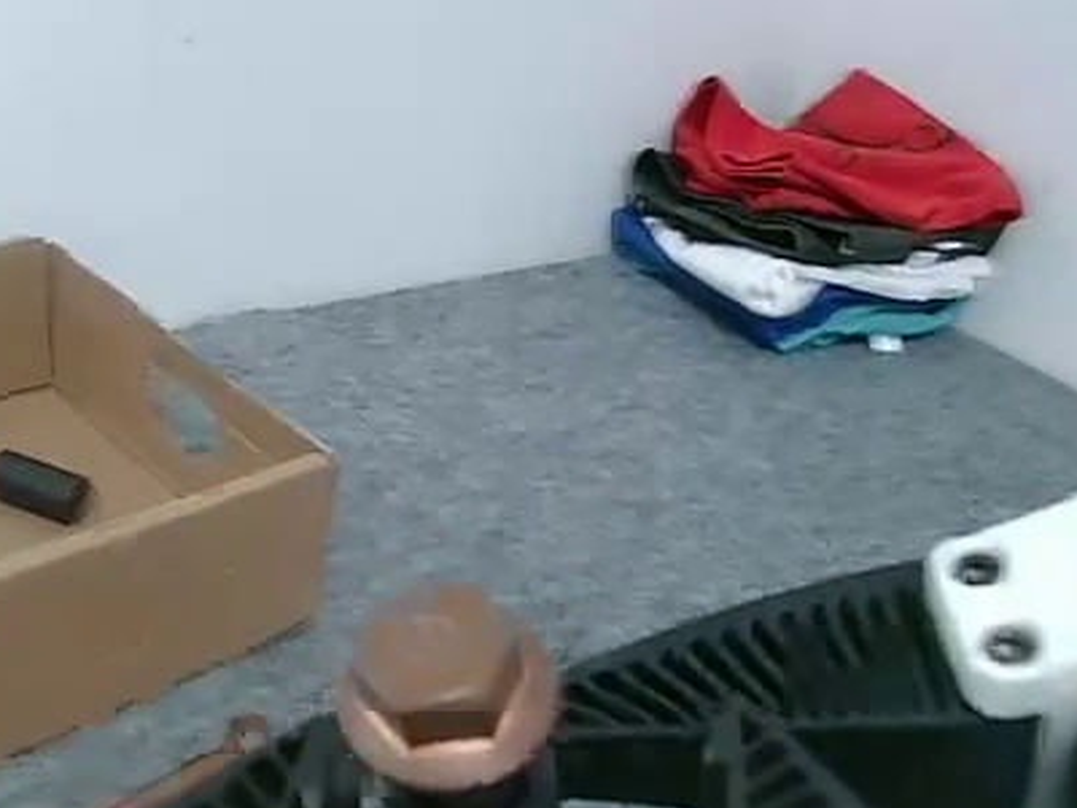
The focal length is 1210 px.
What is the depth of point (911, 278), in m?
0.658
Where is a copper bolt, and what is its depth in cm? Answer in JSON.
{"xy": [448, 701], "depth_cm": 11.5}
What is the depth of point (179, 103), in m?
0.522
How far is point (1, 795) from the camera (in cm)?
34.1
